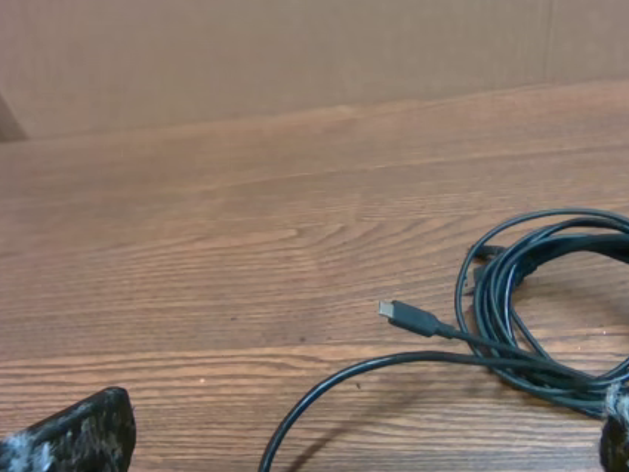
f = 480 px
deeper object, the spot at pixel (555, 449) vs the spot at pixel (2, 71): the spot at pixel (2, 71)
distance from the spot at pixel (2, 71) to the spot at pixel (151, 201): 321 mm
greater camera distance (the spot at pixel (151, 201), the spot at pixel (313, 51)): the spot at pixel (313, 51)
